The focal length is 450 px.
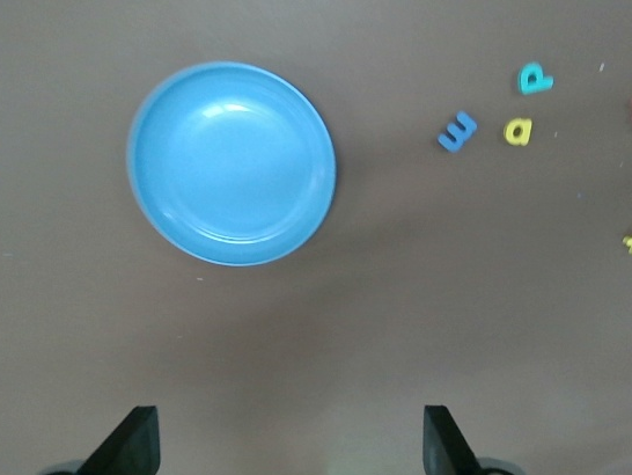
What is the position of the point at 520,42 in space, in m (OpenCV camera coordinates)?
(0.195, -0.186, 0.426)

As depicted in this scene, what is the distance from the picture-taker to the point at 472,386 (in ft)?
1.83

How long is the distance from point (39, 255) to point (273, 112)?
0.979ft

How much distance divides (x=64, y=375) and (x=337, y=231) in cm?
37.6

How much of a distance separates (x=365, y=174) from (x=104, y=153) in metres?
0.26

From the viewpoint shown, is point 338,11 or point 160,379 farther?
point 160,379

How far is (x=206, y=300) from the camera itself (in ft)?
1.67

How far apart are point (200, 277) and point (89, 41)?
0.25 m

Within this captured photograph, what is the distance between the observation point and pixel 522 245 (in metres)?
0.50

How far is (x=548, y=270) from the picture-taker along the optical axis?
1.666 ft

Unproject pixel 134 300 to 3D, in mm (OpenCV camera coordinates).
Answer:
(-205, 72, 507)

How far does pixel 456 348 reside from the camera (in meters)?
0.54

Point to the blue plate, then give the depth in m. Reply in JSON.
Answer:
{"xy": [230, 163], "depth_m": 0.452}

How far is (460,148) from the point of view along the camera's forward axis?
1.504 feet

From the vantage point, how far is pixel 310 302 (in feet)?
1.69

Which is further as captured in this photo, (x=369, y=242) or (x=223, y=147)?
(x=369, y=242)

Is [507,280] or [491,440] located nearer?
[507,280]

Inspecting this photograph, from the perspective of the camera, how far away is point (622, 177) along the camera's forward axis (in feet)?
1.55
